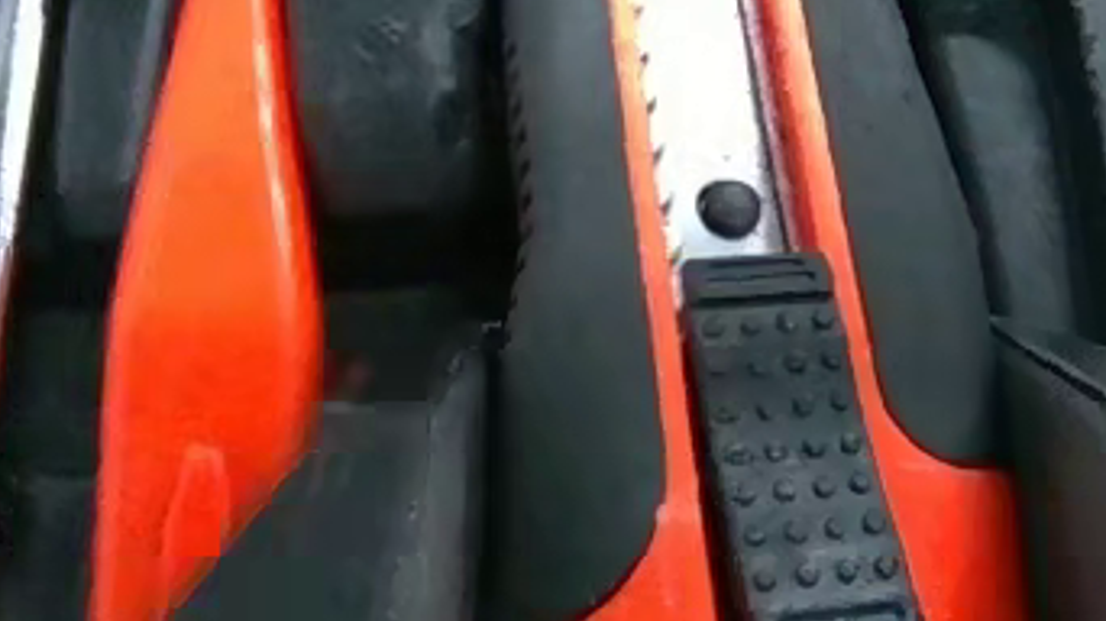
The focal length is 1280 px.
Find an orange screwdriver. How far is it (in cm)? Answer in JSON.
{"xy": [215, 376], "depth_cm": 9.1}
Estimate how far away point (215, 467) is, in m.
0.089
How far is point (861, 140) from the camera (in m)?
0.103
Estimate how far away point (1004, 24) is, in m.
0.107
